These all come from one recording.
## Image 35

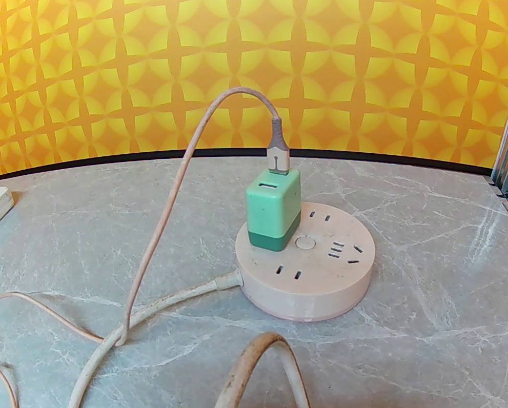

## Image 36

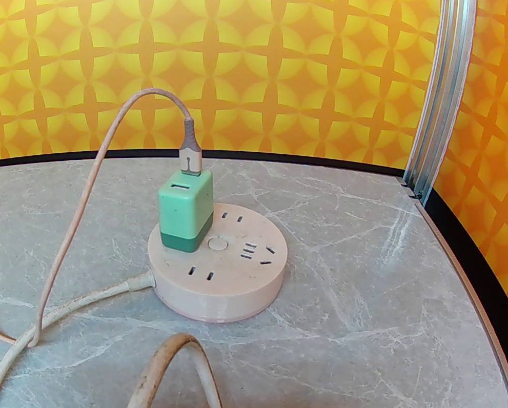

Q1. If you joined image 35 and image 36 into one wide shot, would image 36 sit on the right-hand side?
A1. yes

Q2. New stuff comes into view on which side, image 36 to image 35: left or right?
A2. left

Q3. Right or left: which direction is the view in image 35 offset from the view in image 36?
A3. left

